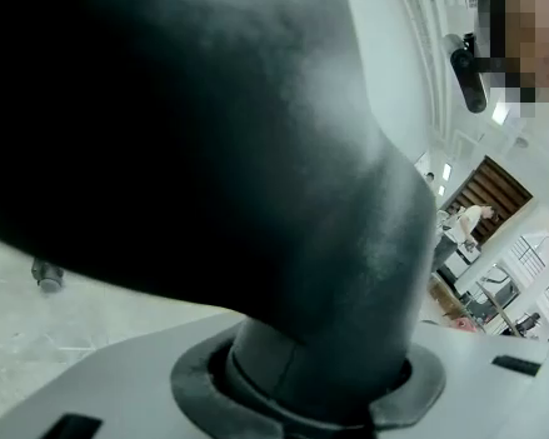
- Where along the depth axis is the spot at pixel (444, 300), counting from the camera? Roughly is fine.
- 93 in
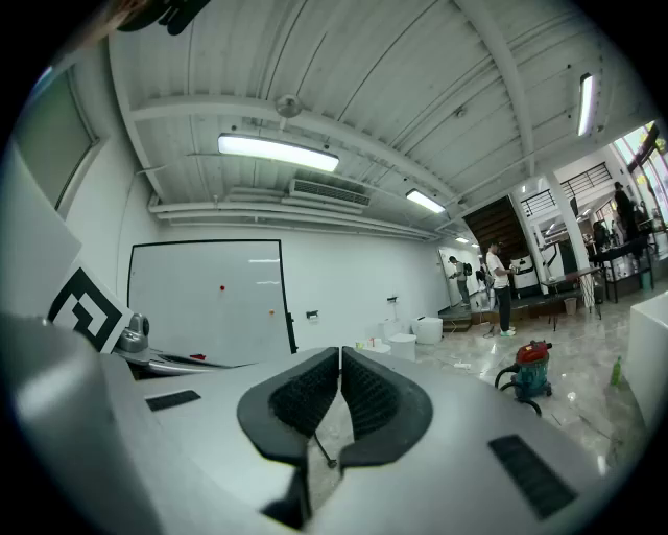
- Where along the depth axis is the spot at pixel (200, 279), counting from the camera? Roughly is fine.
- 36 in
